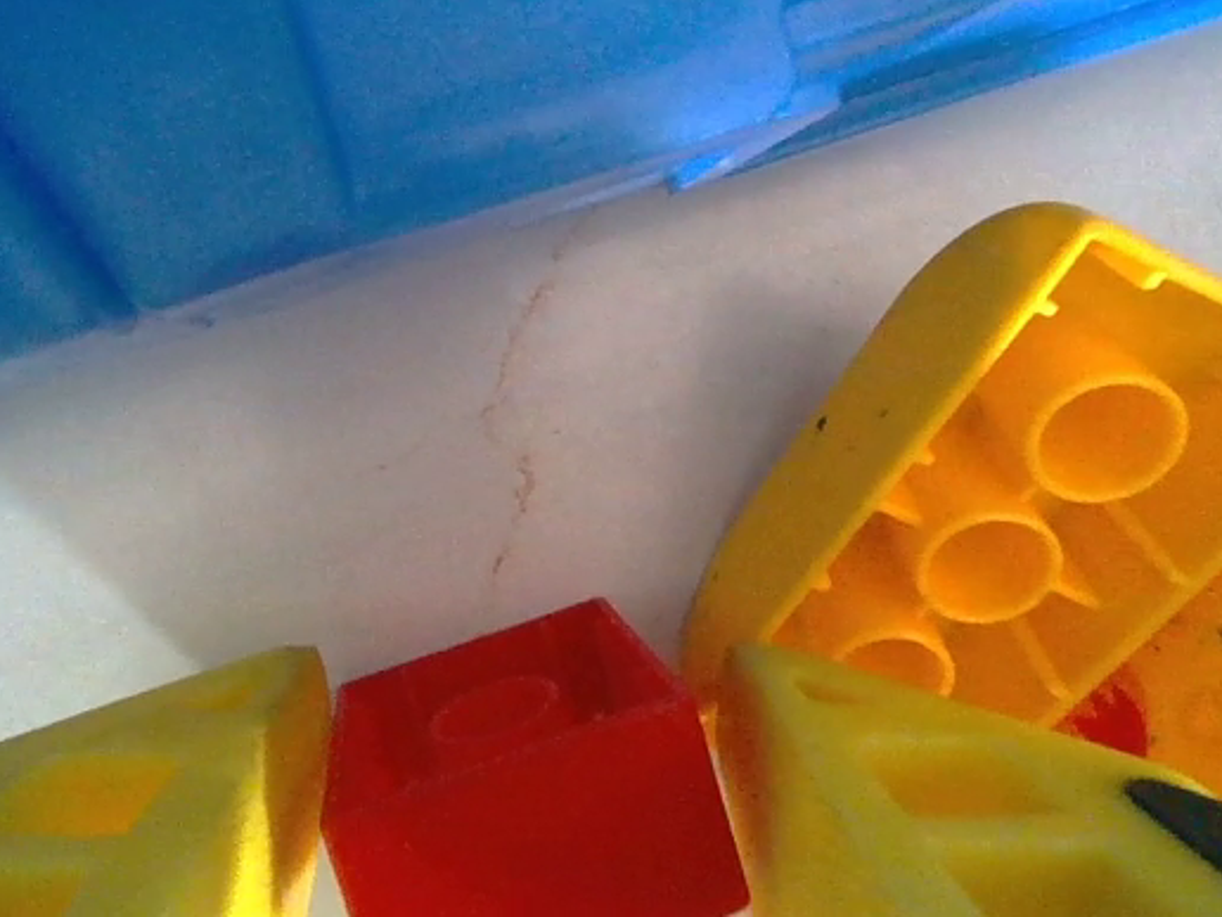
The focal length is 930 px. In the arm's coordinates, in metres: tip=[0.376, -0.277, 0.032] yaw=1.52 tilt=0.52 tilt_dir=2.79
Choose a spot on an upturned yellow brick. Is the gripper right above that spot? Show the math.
Upturned yellow brick: pixel (1005, 491)
Where the gripper would land: (523, 693)
Offset right in the picture: about 0.040 m
Offset up in the picture: about 0.021 m
Picture right, in the arm's axes = (cos(yaw), sin(yaw)) = (cos(1.52), sin(1.52)) = (0.051, 0.999)
Picture up, in the arm's axes = (-sin(yaw), cos(yaw)) = (-0.999, 0.051)
Move = offset right * picture right + offset up * picture up = 0.040 * (0.051, 0.999) + 0.021 * (-0.999, 0.051) = (-0.019, 0.041) m
Goal = tip + move = (0.376, -0.277) + (-0.019, 0.041) = (0.357, -0.236) m
Length of the move = sqrt((-0.019)^2 + 0.041^2) = 0.045 m
Lined up (within 0.02 m)? 0.045 >= 0.02, so no
